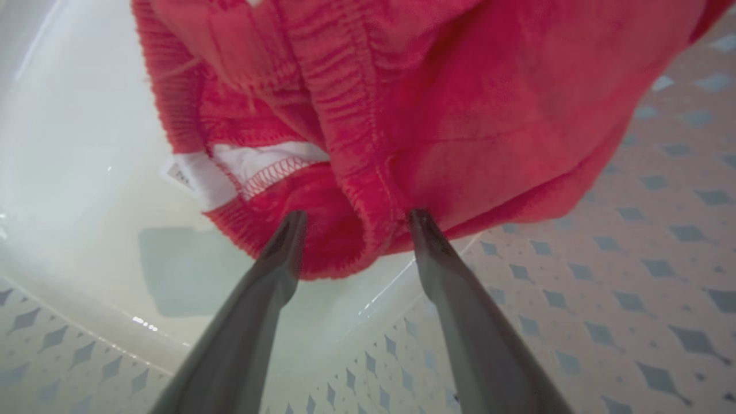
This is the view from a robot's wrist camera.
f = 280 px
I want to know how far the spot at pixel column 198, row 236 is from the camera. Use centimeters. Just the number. 13.4
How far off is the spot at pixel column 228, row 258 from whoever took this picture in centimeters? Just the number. 14.0
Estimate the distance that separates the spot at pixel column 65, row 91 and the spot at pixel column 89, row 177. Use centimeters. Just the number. 3.7
